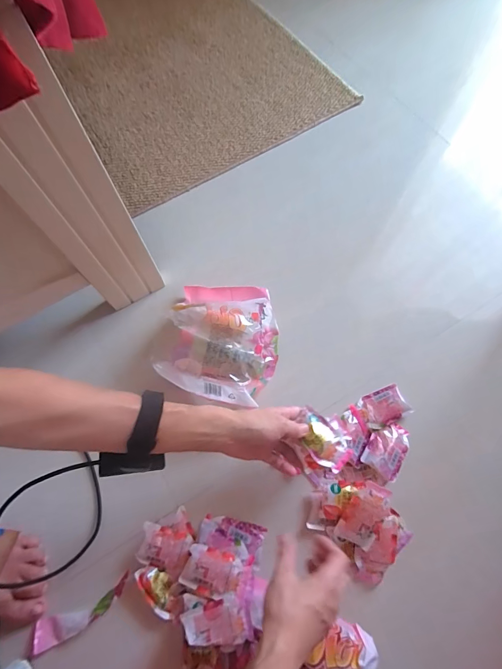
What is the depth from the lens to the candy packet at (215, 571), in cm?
43.7
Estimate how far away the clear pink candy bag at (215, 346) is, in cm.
53.8
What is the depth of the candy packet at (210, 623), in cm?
40.9
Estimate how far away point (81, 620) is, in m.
0.436
